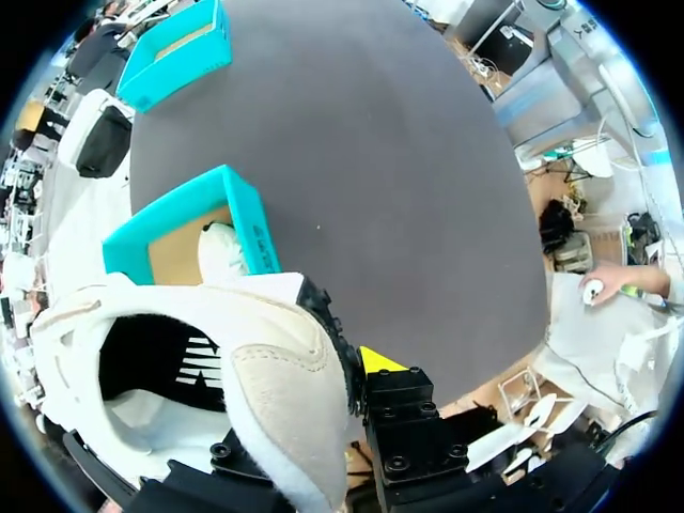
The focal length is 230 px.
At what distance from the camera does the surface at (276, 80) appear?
0.373 meters.
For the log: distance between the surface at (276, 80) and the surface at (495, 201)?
0.570 meters.
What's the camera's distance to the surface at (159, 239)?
0.364 meters.
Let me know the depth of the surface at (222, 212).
0.374 meters.
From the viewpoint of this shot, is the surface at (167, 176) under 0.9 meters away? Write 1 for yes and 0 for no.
1
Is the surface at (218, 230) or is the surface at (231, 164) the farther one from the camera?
The surface at (231, 164).
